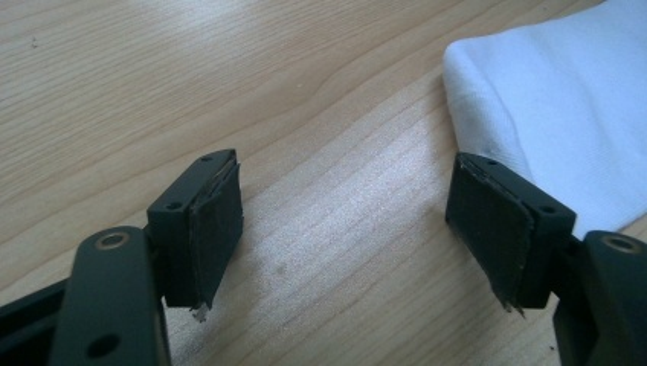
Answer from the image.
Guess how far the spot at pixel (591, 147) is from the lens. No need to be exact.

117 mm

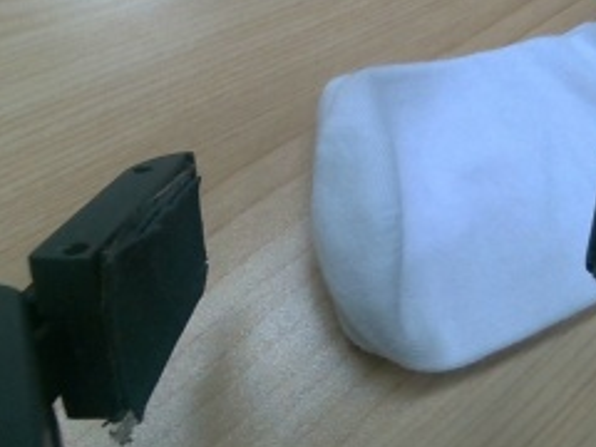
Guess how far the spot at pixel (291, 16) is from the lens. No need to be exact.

183 mm

